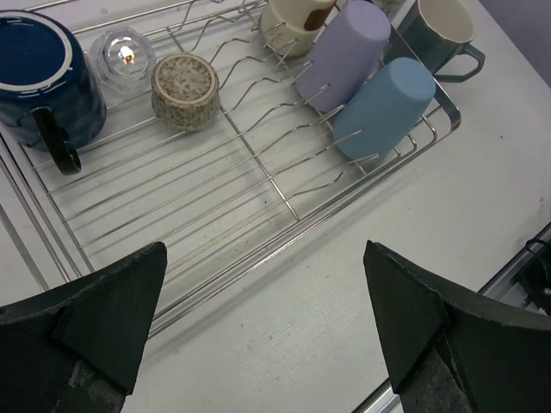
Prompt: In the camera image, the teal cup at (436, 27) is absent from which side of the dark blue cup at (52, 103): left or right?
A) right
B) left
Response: B

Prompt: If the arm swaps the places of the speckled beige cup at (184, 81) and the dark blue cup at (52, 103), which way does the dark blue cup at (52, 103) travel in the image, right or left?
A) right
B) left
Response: A

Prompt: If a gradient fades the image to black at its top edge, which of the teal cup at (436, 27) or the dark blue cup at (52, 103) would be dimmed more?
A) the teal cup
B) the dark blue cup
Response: A

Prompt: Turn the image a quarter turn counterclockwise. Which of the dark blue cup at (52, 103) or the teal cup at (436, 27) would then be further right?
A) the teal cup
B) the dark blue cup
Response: B

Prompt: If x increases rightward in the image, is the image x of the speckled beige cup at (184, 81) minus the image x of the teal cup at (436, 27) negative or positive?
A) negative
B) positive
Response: A

